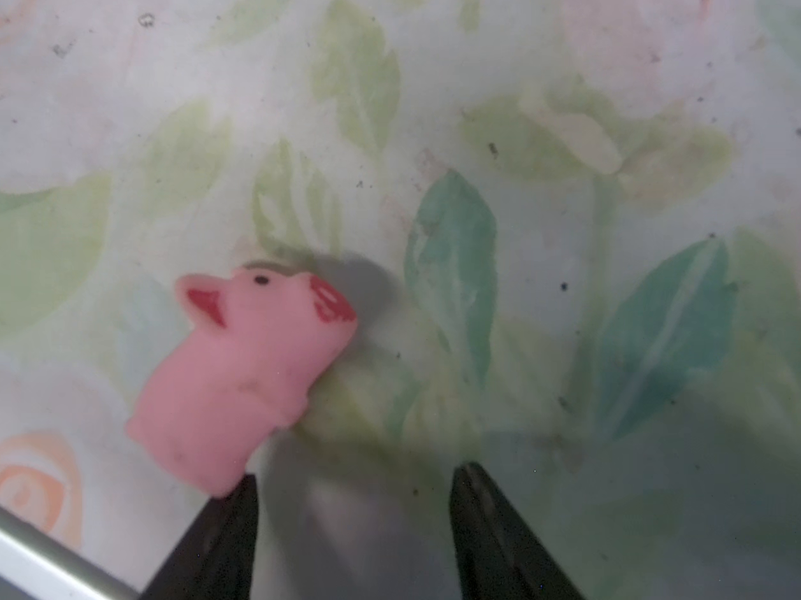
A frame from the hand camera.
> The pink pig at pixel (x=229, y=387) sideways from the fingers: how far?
That's 22 mm left.
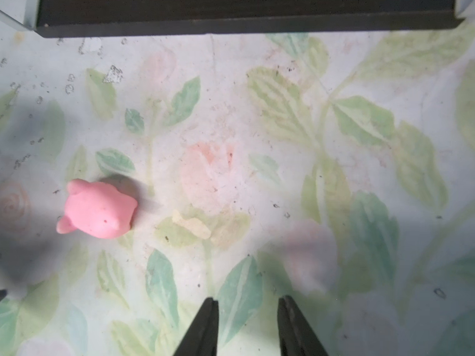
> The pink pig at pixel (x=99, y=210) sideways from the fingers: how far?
That's 86 mm left.
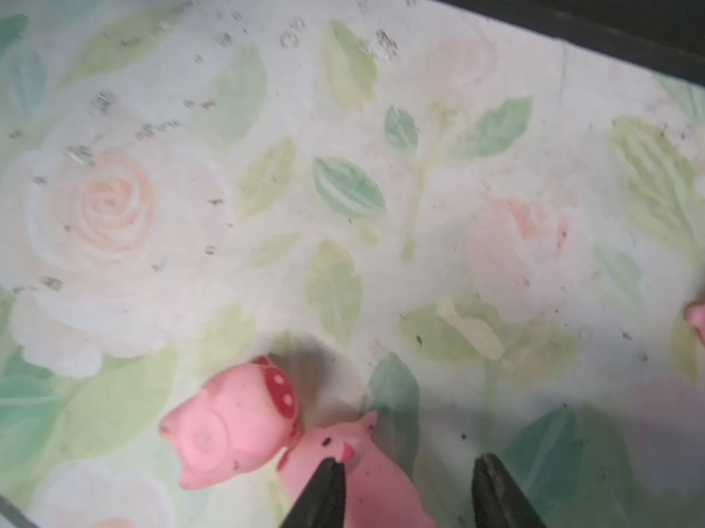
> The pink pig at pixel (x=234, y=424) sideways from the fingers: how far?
That's 52 mm left.
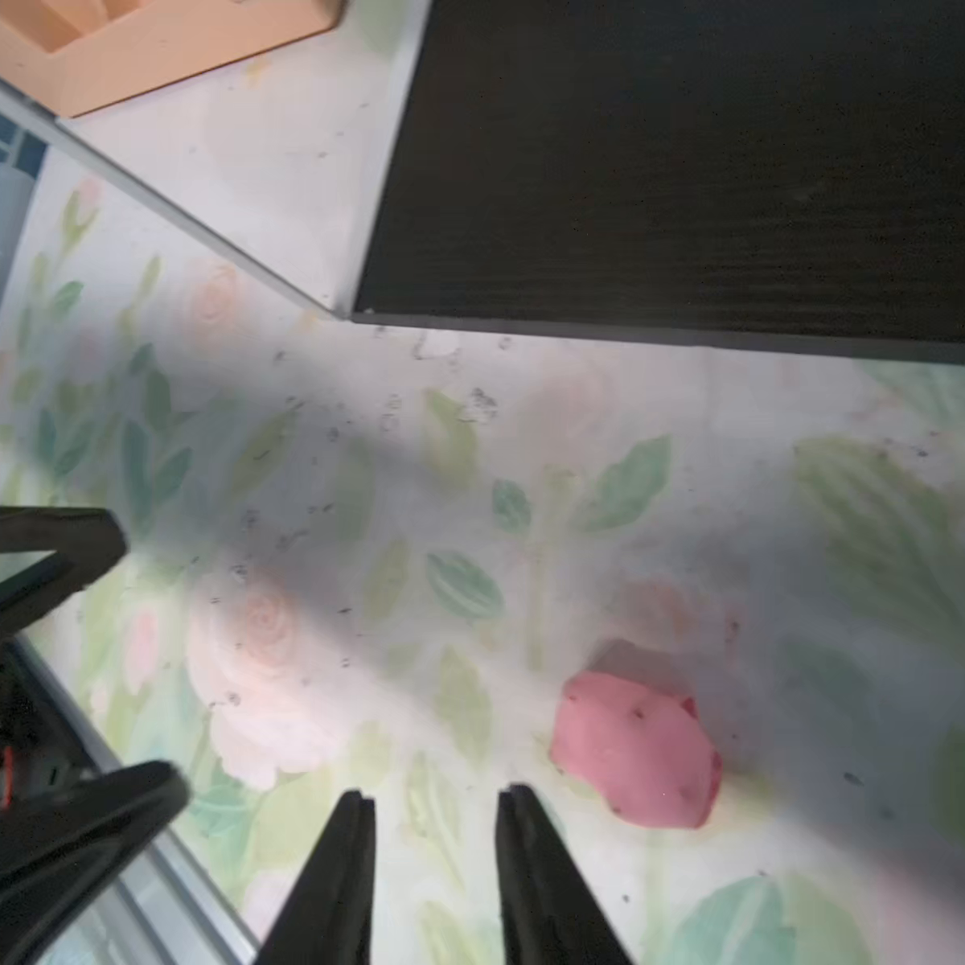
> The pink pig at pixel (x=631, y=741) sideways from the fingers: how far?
That's 60 mm right.
